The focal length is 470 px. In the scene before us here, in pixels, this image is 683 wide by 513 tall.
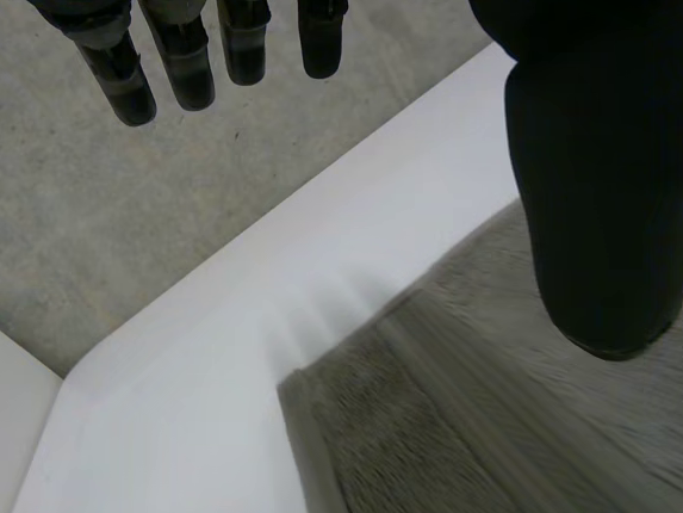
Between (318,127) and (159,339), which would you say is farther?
(318,127)

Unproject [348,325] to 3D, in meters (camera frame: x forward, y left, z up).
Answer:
(0.306, -0.005, -0.045)

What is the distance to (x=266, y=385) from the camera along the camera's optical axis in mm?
306

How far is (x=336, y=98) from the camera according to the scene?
59.2 cm

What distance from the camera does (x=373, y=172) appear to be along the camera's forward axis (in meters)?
0.50

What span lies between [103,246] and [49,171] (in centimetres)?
10.1

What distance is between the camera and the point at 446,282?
0.28m

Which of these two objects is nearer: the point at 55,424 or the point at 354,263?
the point at 354,263

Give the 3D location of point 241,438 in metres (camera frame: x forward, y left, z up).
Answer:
(0.279, 0.060, -0.109)

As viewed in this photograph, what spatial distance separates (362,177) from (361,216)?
0.312 ft

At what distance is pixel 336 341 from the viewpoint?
0.30 metres

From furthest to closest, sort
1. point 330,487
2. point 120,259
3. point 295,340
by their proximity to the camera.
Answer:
point 120,259 > point 295,340 > point 330,487

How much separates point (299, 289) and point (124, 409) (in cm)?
18.6

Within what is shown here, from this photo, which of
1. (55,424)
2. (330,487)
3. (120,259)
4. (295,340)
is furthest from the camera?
(120,259)

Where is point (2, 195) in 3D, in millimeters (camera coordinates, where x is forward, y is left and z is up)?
(507, 371, 67)

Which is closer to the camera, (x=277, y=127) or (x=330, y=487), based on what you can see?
(x=330, y=487)

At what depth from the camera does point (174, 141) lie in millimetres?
546

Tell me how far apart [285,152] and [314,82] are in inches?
3.61

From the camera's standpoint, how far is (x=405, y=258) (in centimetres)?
32.9

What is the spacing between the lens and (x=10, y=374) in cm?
49.8

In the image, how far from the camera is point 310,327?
0.33 m

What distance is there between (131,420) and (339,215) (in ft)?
0.84

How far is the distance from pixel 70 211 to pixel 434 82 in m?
0.48
